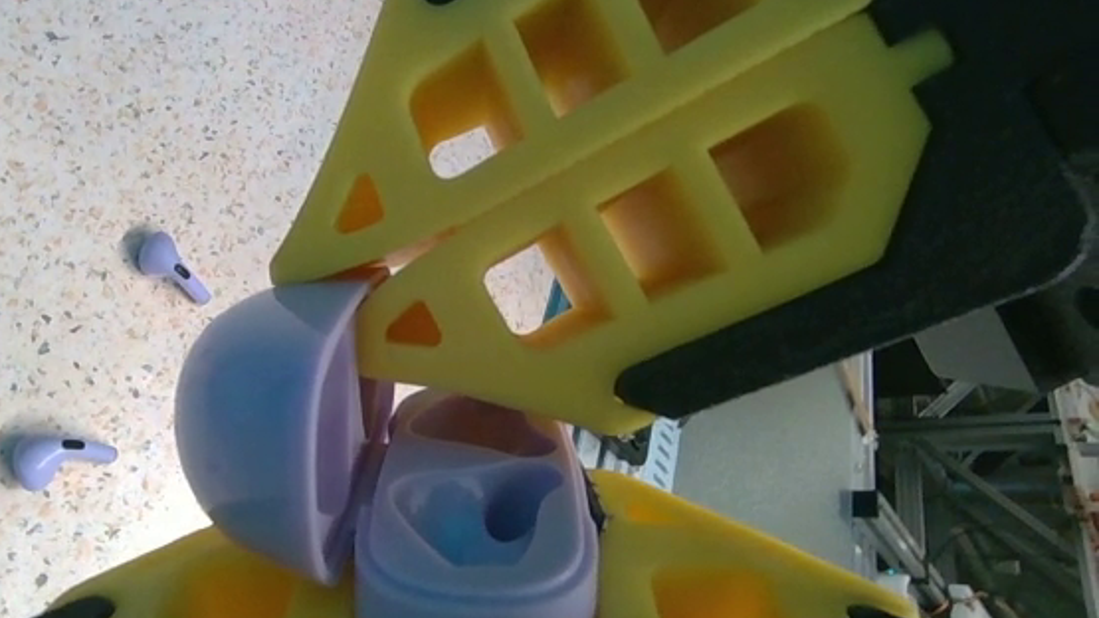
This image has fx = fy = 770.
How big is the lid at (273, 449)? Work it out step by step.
Real span ≈ 2.5 cm
Opposite edges: (251, 550), (310, 283)
Apparent span = √((310 − 251)² + (550 − 283)²) = 273 px
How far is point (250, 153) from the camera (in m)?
0.328
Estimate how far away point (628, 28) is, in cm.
6.8
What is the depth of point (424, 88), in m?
0.077
